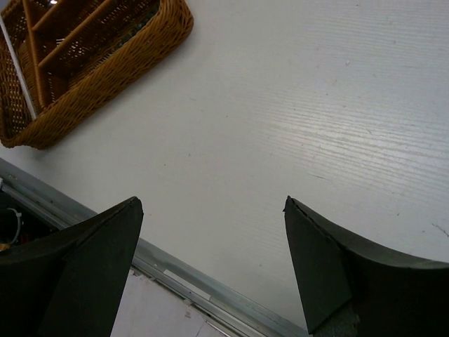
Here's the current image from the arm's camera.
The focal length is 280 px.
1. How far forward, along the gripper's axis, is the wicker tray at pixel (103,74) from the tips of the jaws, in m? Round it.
0.27 m.
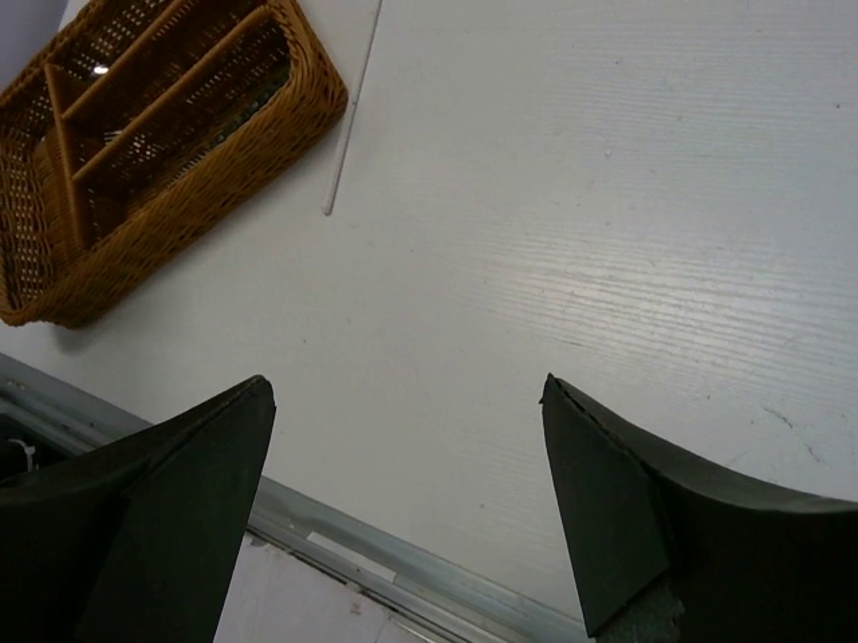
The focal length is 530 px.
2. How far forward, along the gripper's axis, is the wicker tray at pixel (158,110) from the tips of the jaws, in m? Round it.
0.36 m.
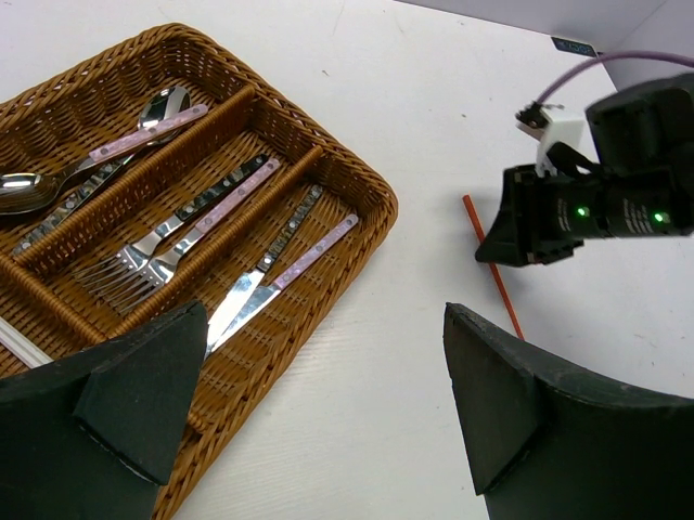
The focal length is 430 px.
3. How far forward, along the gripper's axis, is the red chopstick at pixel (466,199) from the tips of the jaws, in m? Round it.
0.32 m.
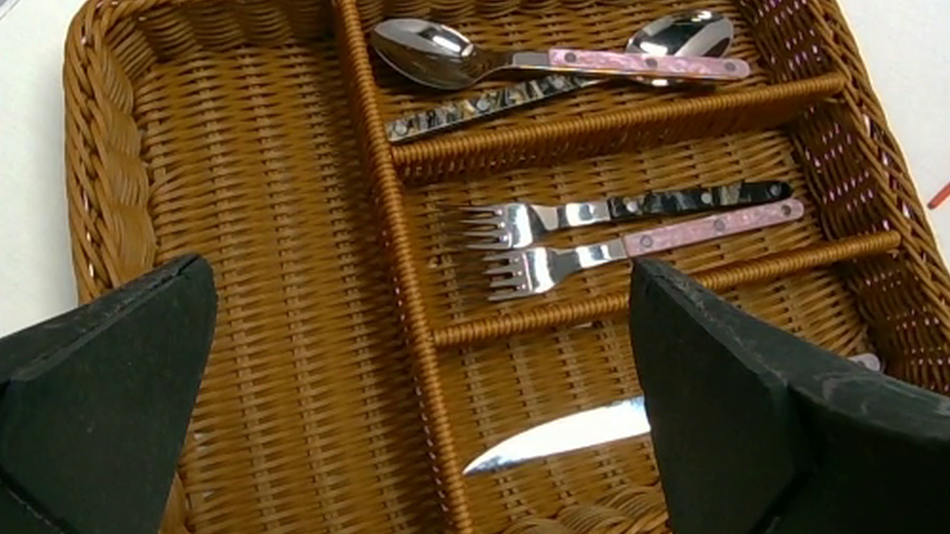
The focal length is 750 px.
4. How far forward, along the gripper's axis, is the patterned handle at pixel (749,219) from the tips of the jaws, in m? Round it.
0.17 m.
